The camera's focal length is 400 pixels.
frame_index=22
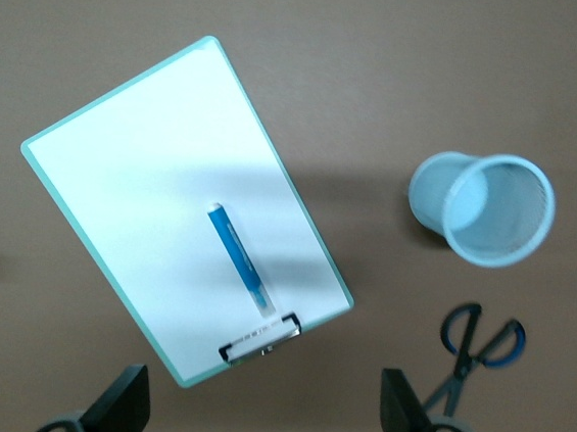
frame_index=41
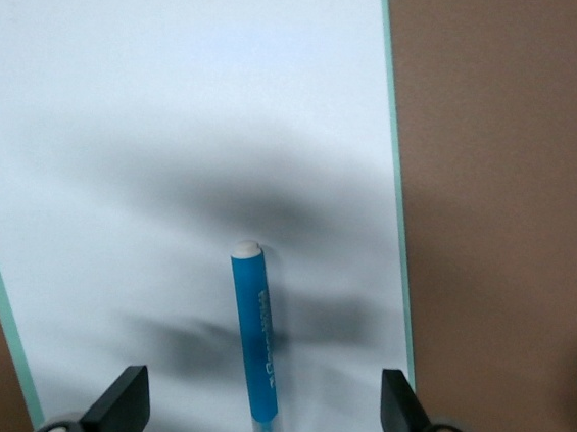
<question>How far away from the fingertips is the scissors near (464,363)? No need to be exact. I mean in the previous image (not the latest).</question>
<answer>36 cm</answer>
